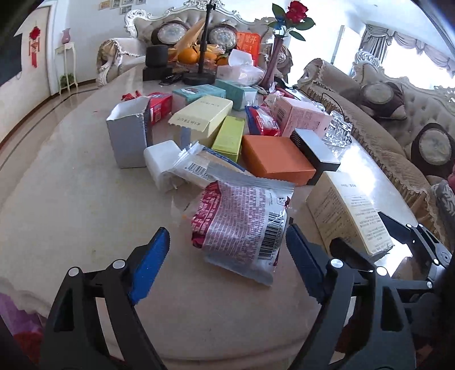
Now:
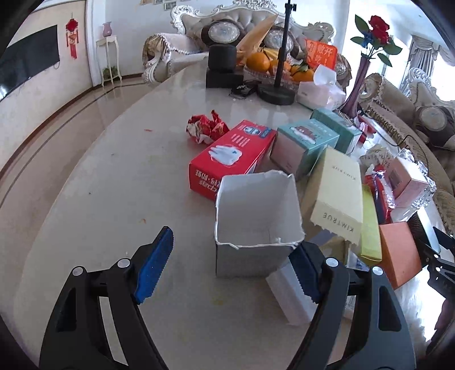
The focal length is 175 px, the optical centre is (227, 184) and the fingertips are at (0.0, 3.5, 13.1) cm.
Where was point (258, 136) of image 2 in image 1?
[158, 98]
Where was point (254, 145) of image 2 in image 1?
[152, 101]
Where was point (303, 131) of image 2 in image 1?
[189, 90]
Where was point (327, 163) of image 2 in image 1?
[197, 100]
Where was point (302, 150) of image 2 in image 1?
[184, 99]
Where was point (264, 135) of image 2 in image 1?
[162, 97]
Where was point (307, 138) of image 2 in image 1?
[190, 92]
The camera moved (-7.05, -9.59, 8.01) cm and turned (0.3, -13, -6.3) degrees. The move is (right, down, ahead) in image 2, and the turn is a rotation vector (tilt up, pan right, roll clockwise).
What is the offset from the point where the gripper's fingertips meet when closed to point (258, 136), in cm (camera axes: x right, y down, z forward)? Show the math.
Match in image 1: (158, 98)
Lens distortion: too large to triangulate
Depth by eye ≈ 18.0 cm
Right of the camera ≈ 3.3 cm
Down from the camera ≈ -5.2 cm
From the fingertips = (right, down, depth) - fingertips = (3.3, -5.2, 18.0) - (0.0, 3.5, 13.1) = (3.3, -8.7, 4.9) cm
Between the fingers? no
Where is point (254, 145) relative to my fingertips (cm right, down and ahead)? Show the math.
Match in image 1: (152, 101)
Lens distortion: too large to triangulate
Depth by eye ≈ 16.9 cm
Right of the camera ≈ 2.7 cm
Down from the camera ≈ -4.0 cm
From the fingertips = (right, down, depth) - fingertips = (2.7, -4.0, 16.9) - (0.0, 3.5, 13.1) = (2.7, -7.5, 3.8) cm
Between the fingers? no
